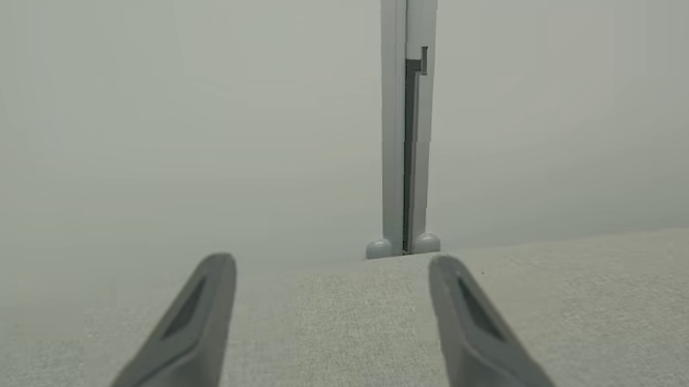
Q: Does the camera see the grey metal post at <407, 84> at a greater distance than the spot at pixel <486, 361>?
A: yes
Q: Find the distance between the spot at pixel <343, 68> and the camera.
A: 64.0 centimetres
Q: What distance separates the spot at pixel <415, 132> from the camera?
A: 68.8 centimetres
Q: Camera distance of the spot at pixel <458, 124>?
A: 68.6 centimetres
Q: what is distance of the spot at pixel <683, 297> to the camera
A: 34.4 centimetres
